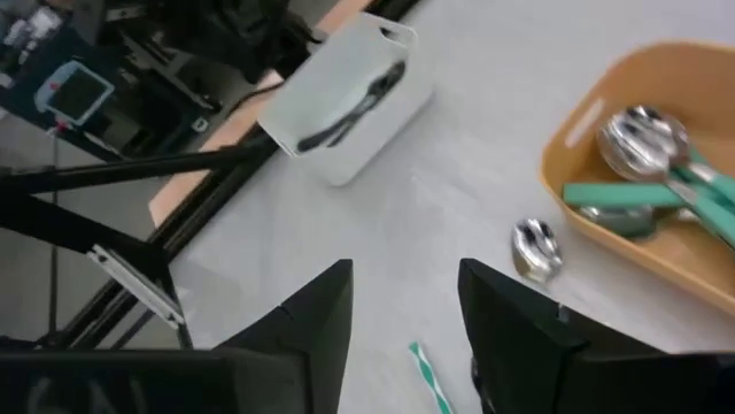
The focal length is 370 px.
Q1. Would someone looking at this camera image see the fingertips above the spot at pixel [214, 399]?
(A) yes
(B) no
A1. (A)

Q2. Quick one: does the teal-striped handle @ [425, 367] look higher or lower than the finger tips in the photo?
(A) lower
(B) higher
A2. (A)

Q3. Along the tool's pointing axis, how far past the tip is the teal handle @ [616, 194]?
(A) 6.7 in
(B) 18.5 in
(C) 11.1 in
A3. (A)

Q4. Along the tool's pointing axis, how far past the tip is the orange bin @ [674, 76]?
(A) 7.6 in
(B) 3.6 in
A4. (A)

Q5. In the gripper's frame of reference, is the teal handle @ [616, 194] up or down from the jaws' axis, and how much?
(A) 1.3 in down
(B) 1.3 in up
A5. (A)

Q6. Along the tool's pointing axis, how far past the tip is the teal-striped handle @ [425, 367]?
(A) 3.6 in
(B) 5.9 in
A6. (B)

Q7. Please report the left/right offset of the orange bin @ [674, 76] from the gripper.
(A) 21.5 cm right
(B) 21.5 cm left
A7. (A)

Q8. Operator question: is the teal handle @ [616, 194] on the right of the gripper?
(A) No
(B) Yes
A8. (B)

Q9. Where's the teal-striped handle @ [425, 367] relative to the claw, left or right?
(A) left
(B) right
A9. (B)

